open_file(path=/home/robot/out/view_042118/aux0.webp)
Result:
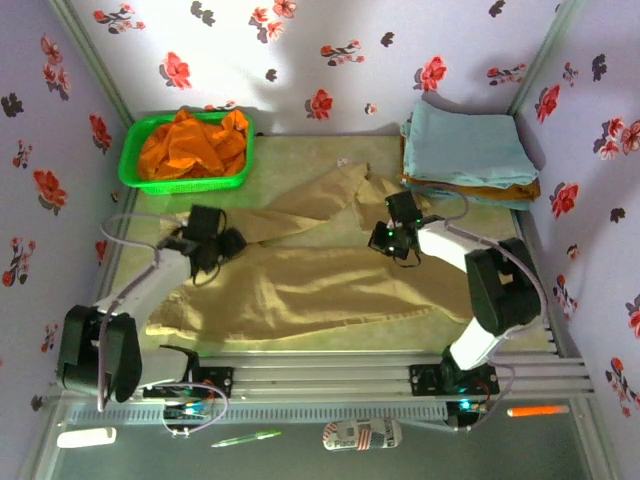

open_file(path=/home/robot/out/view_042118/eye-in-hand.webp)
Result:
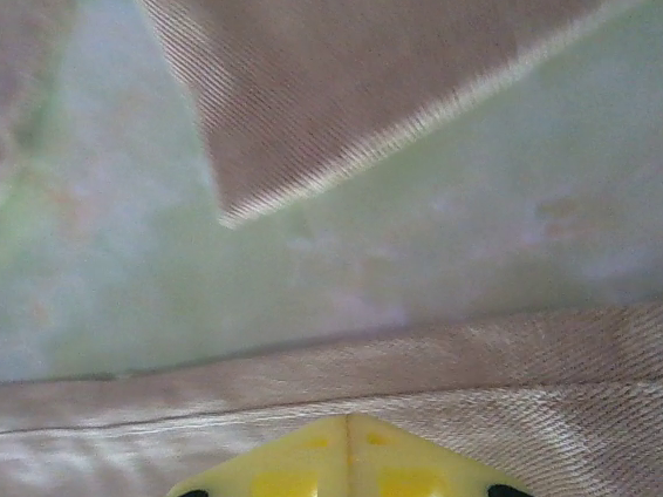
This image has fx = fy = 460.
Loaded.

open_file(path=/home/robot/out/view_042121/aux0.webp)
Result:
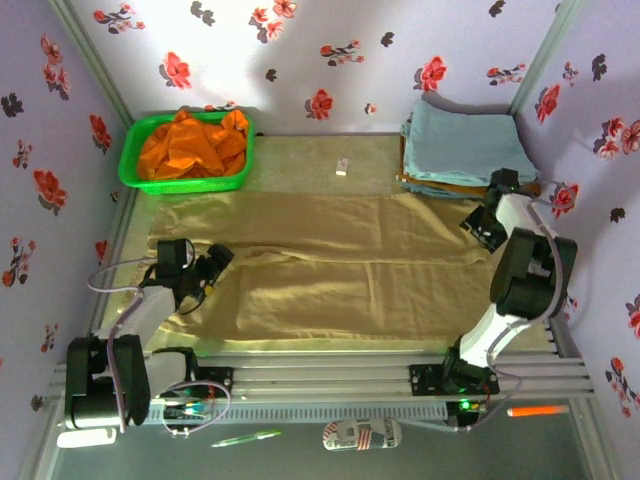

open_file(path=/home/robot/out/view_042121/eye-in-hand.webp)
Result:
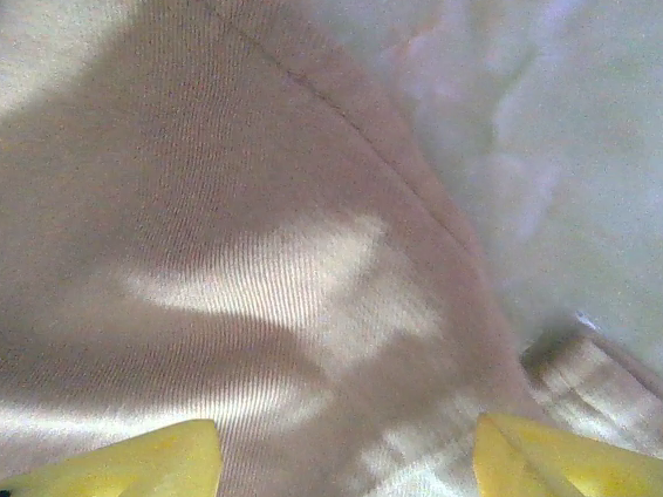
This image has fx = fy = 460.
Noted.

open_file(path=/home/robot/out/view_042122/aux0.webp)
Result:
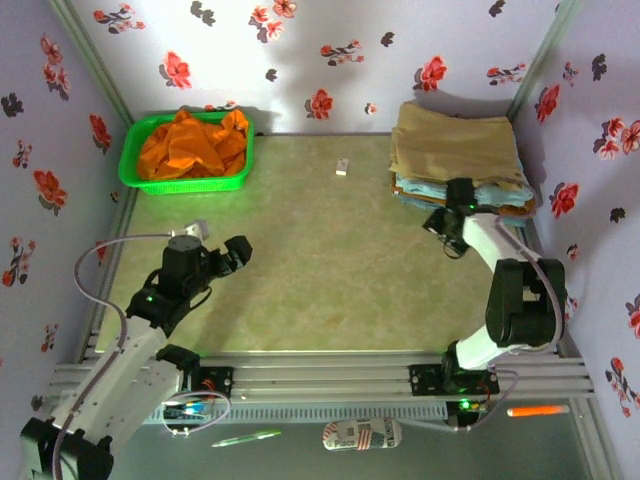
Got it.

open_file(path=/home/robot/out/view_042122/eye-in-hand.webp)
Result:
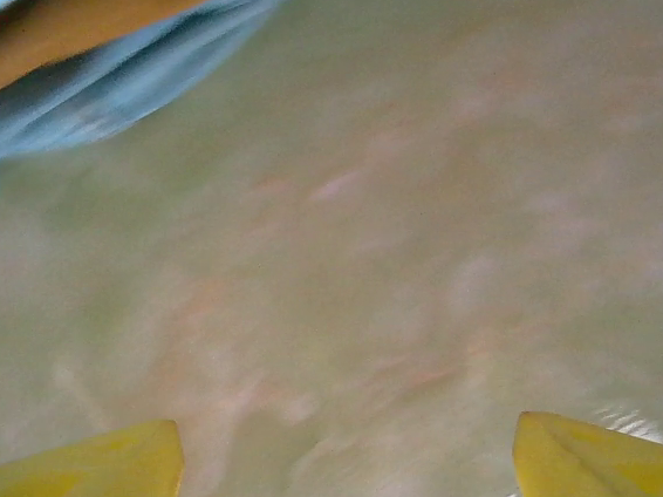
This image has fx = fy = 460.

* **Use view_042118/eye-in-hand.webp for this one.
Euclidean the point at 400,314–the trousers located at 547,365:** 3 cm
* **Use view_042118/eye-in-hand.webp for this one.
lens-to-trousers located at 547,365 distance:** 10 cm
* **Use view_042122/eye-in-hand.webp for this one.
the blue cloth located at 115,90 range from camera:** 15 cm
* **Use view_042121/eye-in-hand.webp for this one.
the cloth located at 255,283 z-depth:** 13 cm
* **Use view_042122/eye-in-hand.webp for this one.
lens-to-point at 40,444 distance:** 18 cm
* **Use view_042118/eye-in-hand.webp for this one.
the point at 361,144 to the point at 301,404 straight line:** 7 cm
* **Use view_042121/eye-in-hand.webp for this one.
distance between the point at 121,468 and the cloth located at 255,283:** 7 cm
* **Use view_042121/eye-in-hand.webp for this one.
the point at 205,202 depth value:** 13 cm
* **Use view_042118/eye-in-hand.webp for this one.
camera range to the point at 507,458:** 11 cm
